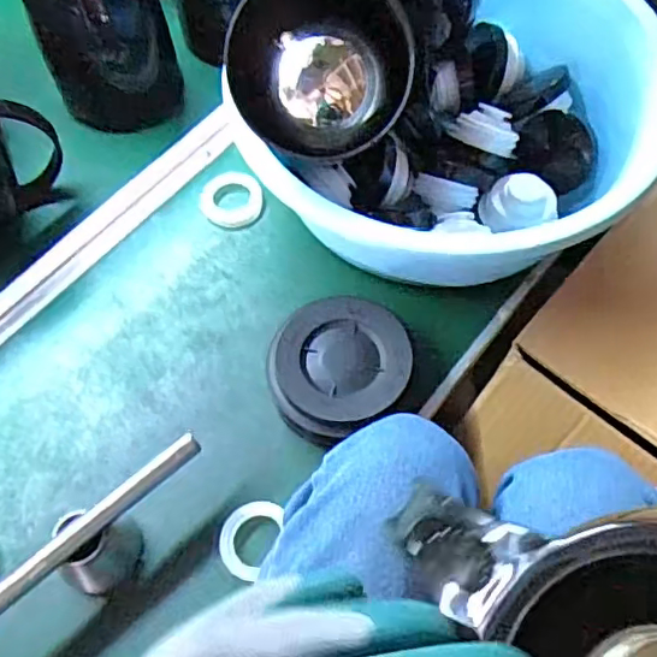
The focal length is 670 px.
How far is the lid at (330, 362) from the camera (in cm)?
55.6
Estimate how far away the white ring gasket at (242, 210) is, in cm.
65.5
